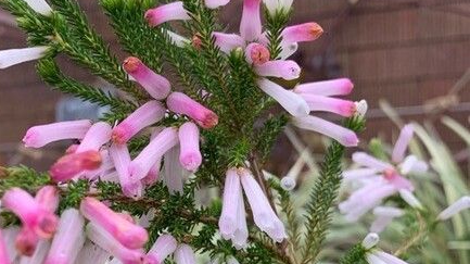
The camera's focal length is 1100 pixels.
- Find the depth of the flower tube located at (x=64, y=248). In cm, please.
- That's 30.2 cm.
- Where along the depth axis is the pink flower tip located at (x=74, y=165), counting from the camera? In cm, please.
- Maybe 30.7 cm.
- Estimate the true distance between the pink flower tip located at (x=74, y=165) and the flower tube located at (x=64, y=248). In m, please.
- Straight line: 0.024 m.
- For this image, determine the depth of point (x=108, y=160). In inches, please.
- 13.5 in from the camera.
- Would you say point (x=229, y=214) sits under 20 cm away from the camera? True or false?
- False.
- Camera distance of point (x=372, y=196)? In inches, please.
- 20.3 in or so.
